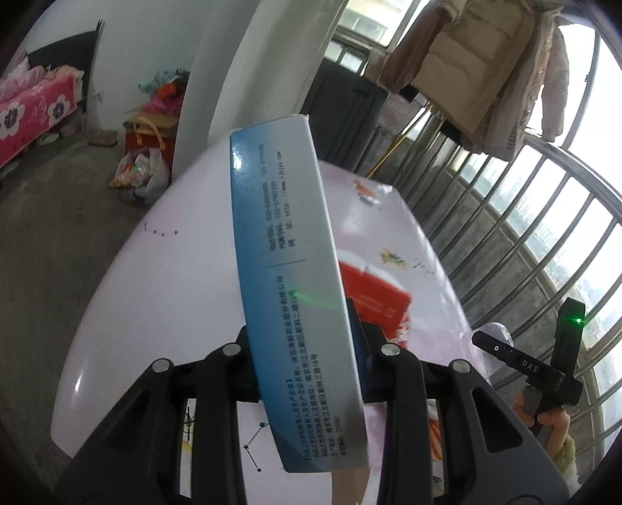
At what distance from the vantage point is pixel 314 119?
2.997ft

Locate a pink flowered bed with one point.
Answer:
[31, 113]

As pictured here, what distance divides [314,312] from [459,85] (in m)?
0.90

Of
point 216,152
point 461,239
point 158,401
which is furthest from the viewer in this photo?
point 461,239

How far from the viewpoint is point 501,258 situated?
820mm

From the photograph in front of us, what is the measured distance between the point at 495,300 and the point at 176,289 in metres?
1.14

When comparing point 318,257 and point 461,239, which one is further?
point 461,239

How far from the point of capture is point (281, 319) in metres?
0.07

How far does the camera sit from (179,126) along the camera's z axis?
0.81m

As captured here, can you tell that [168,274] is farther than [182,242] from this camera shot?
No

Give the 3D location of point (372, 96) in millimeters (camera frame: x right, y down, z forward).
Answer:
(258, -652, 841)

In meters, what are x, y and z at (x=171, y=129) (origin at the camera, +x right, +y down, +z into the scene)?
(-0.650, -0.560, 0.866)

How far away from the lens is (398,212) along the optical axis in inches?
24.74

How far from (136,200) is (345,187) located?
0.95 meters

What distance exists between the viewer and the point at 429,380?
0.216ft

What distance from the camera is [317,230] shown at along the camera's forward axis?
75 mm

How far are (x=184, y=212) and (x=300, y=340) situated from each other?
1.033ft

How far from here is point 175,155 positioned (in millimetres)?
897
